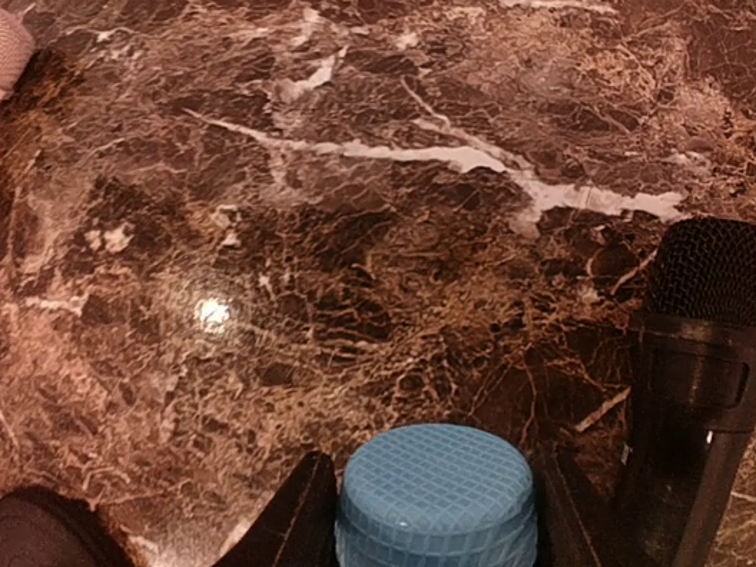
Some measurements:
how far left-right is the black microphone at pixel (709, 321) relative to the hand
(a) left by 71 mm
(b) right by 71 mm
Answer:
(b)
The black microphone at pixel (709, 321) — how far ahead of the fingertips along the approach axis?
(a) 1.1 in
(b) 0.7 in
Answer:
(a)
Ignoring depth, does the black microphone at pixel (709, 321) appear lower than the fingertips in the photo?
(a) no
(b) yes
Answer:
(a)
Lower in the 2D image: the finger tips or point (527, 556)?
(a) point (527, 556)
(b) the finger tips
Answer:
(a)
